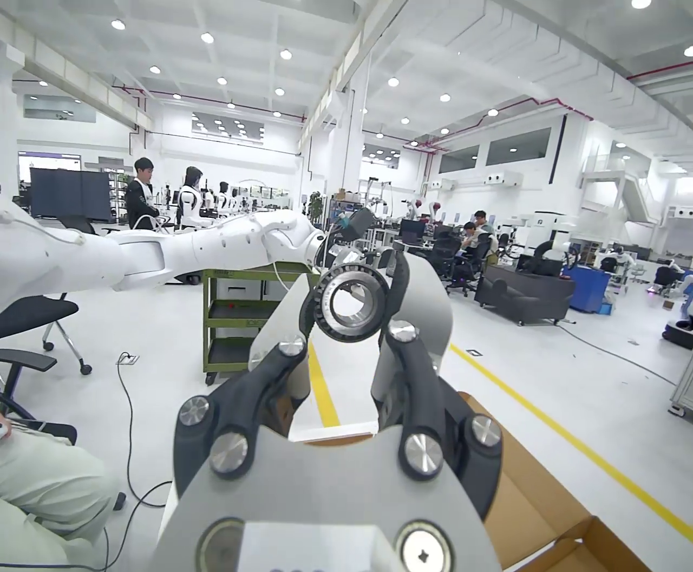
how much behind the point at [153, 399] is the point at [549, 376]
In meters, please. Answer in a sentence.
Along the optical axis, the point at [549, 376] lies beyond the point at [153, 399] by 0.72 meters.
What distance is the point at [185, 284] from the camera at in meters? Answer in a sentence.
The point at [185, 284] lies at roughly 3.13 meters from the camera.
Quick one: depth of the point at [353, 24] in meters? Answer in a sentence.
The photo places the point at [353, 24] at a depth of 3.41 meters.
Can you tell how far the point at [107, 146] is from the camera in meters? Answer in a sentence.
The camera sees the point at [107, 146] at a depth of 5.98 meters.
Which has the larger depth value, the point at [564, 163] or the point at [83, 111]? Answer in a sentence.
For the point at [564, 163] versus the point at [83, 111], the deeper object is the point at [83, 111].
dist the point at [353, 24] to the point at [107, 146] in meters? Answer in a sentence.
The Euclidean distance from the point at [353, 24] to the point at [107, 146] measures 6.42 meters.
